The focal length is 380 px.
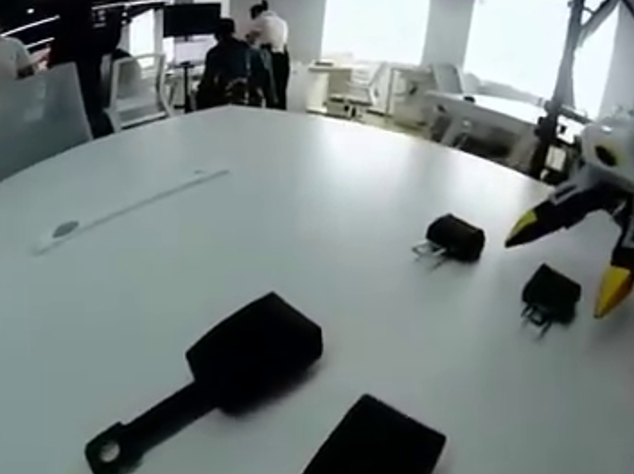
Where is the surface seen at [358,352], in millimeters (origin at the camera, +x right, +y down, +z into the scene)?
(27, 76, 241)

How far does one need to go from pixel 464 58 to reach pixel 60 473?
4597 millimetres

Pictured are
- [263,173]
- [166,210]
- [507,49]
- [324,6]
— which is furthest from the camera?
[324,6]

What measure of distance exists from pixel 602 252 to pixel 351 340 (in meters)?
0.394

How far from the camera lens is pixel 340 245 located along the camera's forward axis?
365 millimetres

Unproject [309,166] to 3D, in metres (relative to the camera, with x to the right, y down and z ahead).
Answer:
(-0.012, -0.111, 0.585)

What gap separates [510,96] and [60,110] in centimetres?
400.8

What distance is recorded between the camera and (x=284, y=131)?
0.803 meters

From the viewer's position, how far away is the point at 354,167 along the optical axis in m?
0.583

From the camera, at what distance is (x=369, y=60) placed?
4455 mm

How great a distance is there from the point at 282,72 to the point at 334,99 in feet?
2.850

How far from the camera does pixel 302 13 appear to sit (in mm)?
4773

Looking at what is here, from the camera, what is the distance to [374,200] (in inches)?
18.54

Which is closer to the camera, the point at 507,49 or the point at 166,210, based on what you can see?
the point at 166,210

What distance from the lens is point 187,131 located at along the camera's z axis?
849 mm

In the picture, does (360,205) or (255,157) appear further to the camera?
(255,157)

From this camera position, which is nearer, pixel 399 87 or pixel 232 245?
pixel 232 245

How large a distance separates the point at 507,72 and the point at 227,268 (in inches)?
166.67

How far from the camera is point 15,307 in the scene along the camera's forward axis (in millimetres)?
280

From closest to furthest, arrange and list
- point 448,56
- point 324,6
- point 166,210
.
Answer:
point 166,210, point 448,56, point 324,6

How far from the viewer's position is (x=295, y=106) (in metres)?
3.939

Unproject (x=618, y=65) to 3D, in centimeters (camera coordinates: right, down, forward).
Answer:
(291.0, -202.5, 270.8)

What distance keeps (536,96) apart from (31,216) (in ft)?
13.823
